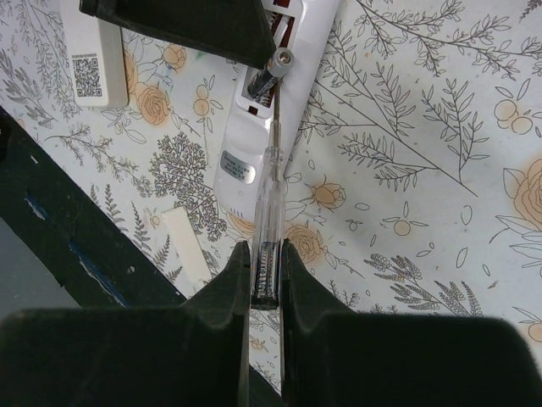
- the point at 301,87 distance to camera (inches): 7.1
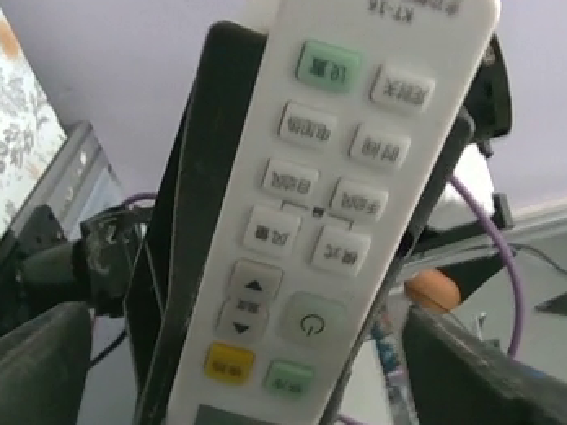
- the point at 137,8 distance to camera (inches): 28.0
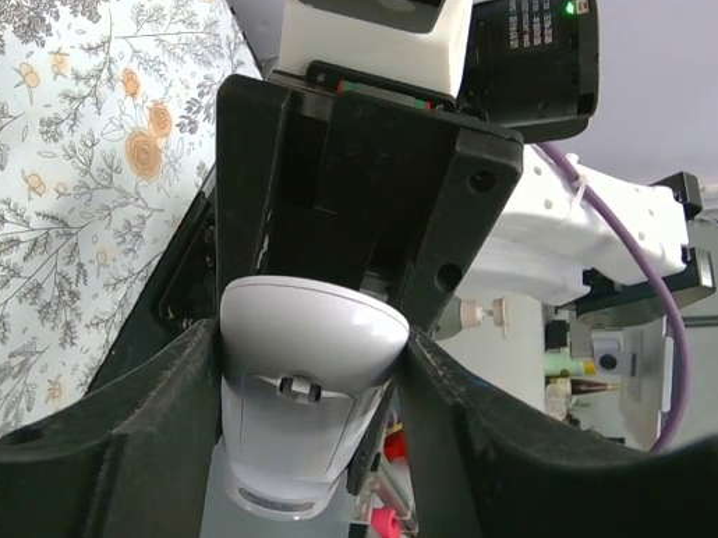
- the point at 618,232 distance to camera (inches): 14.6
